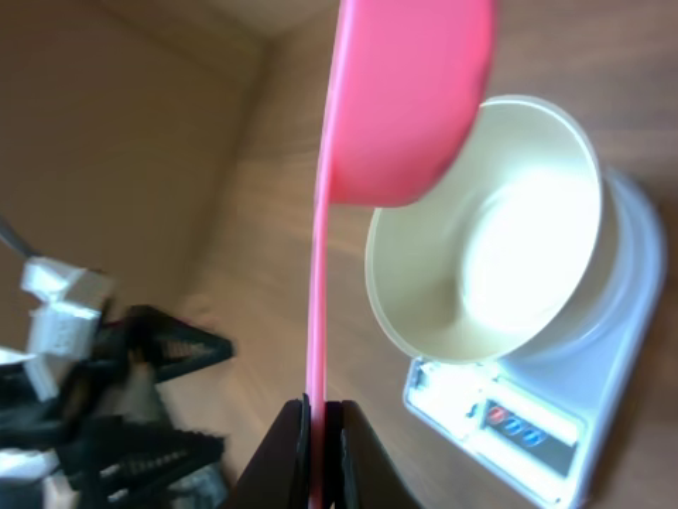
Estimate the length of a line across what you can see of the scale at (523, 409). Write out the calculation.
Physical span ~ 19.9 cm
Edge pixels: (477, 460), (657, 219)
Span in the image = sqrt((657 - 477)**2 + (460 - 219)**2) = 301 px
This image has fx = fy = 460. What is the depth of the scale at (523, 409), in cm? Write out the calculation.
Distance from the camera = focal length * physical span / span in the image = 460 * 19.9 / 301 = 30.4 cm
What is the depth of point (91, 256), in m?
0.913
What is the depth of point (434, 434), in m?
0.379
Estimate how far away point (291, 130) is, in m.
0.762
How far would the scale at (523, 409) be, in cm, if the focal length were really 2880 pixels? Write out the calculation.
Distance from the camera = focal length * physical span / span in the image = 2880 * 19.9 / 301 = 190.4 cm
